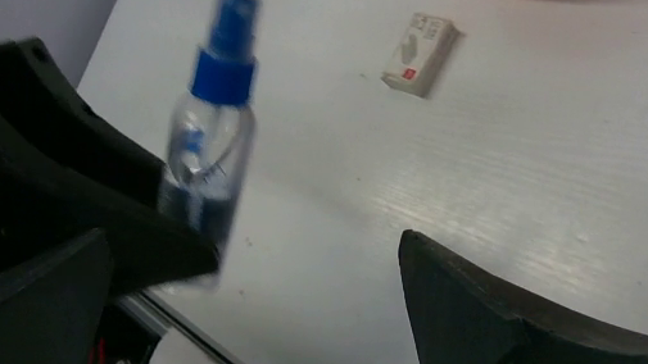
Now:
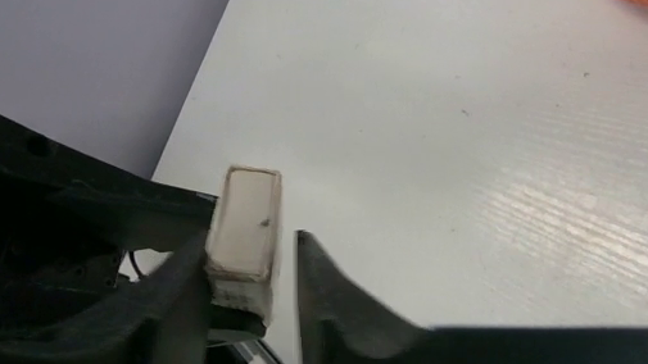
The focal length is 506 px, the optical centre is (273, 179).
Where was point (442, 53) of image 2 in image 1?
[338, 25]
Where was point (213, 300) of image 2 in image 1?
moved
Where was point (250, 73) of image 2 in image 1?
[149, 56]
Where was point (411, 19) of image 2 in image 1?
out of view
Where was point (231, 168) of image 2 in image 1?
moved
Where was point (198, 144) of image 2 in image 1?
hidden
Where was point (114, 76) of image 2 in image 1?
out of view
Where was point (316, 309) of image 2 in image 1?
on the gripper
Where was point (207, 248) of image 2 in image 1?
on the gripper
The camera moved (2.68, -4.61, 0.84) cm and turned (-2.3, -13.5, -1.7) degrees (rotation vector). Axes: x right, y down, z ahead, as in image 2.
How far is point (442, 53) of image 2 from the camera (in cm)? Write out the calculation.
Match in image 1: (338, 25)
Lens distortion: small
Without the rotation = (338, 25) rotated by (2.3, 13.5, 1.7) degrees = (473, -4)
Shift in y = -4 - 53 = -57 px
Pixels from centre = -4 - 179 = -183 px
Depth = (focal length · move down - pixels from centre · move ahead) / shift = (506 · (-4.61) - (-183) · 0.84) / (-57) = (-2332.66 - (-153.72)) / (-57) = -2178.94 / (-57) = 38.2 cm
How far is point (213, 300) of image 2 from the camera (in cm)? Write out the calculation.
Match in image 1: it moved, so can't triangulate
Depth ≈ 14.4 cm
